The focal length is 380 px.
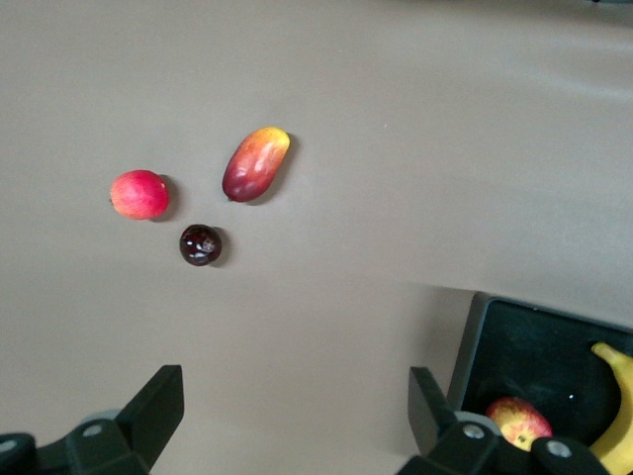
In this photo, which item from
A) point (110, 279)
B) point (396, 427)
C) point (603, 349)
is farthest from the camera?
point (110, 279)

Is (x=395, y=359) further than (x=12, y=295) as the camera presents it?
No

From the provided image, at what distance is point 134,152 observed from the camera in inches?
24.28

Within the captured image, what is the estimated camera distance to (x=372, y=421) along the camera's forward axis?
0.555 meters

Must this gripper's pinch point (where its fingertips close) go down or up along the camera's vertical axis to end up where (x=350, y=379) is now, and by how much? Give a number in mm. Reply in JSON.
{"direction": "down", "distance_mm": 139}

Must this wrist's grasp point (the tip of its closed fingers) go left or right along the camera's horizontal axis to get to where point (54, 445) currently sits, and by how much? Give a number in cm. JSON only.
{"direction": "left", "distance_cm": 6.4}

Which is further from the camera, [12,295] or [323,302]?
[12,295]

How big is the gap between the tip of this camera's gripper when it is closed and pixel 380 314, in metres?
0.398

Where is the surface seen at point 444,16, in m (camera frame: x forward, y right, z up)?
(0.519, 0.171, 0.308)

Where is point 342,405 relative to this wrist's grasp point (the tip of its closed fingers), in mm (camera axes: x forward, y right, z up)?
(398, 44, -178)

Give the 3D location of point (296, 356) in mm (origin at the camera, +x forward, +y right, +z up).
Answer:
(575, -35, -172)

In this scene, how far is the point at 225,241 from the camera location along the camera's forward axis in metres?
0.591

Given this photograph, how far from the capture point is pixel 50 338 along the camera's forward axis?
2.165 feet

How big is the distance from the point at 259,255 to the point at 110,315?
283 mm

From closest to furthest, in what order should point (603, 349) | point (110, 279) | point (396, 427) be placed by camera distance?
point (603, 349) → point (396, 427) → point (110, 279)

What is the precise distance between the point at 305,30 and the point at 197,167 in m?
0.260

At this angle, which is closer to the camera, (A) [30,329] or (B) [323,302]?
(B) [323,302]

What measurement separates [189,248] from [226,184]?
106mm

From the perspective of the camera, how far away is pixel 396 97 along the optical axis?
0.535 meters

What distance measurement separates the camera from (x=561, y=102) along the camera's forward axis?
495 mm

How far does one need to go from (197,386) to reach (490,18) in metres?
0.685

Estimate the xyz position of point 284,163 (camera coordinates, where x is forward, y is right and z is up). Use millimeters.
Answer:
(569, -52, 116)

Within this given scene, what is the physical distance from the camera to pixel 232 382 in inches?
23.48

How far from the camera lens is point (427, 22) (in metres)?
0.524

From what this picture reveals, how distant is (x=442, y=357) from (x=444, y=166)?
0.265 metres

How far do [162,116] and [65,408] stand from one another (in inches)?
20.73

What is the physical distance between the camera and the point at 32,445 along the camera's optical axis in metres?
0.100
